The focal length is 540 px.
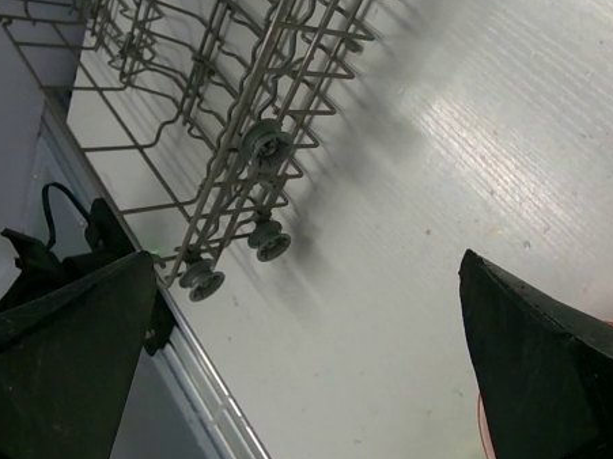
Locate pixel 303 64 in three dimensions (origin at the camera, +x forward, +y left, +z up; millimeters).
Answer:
(310, 2, 98)

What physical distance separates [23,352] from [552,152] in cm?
26.1

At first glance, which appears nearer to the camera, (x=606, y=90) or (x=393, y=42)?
(x=606, y=90)

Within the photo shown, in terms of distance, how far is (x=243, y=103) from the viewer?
0.982 feet

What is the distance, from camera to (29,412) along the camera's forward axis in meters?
0.091

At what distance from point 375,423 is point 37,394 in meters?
0.336

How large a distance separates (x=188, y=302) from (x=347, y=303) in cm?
22.3

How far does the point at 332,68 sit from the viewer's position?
1.213 feet

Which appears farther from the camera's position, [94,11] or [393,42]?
[94,11]

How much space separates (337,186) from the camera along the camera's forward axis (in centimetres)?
38.5

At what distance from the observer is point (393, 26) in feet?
1.079

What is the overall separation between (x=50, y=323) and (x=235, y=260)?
1.279 feet

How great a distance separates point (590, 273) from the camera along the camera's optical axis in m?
0.270

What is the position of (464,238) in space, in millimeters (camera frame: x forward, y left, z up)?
(319, -95, -5)

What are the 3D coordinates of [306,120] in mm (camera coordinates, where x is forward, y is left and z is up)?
(396, 0, 82)

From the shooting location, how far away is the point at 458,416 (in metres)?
0.342

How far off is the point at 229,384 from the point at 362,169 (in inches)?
10.82

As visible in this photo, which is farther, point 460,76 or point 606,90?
point 460,76

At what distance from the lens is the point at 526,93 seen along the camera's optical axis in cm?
27.7

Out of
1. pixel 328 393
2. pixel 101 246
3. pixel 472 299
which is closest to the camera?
pixel 472 299

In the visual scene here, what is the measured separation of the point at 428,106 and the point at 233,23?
204 mm

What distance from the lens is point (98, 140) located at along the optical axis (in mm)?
649

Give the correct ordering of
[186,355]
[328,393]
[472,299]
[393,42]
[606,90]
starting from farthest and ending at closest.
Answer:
1. [186,355]
2. [328,393]
3. [393,42]
4. [606,90]
5. [472,299]
